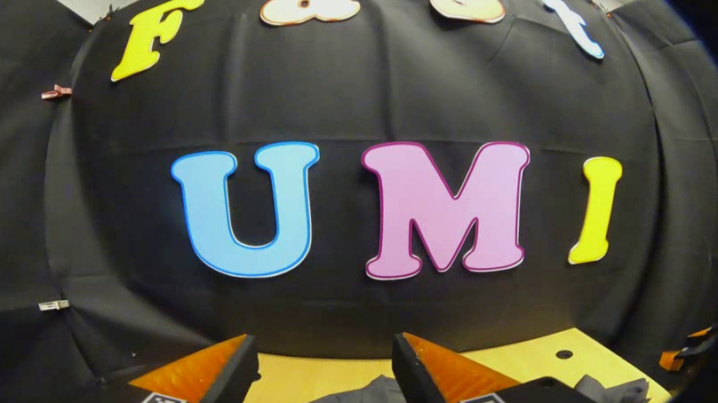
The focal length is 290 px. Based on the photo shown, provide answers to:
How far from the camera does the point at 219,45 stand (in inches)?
20.61

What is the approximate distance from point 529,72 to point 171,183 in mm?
870

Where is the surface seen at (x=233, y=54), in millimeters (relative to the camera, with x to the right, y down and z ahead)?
(-277, -391, 527)

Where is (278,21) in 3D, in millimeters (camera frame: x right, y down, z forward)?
(-174, -488, 527)

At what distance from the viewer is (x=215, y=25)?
1.700 feet

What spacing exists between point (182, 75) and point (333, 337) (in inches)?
32.44

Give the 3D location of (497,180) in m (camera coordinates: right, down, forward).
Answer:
(0.281, -0.049, 0.527)

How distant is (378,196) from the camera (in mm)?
557

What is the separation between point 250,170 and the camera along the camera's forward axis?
1.810 ft

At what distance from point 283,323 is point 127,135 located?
673 mm

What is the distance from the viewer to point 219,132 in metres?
0.540

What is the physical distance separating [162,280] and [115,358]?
0.385 m

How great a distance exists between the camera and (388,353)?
645mm

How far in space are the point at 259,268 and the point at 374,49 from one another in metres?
0.595

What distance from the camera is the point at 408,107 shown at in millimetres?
535

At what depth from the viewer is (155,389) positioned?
6.2 cm

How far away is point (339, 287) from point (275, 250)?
0.167 m

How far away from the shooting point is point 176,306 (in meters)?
0.597
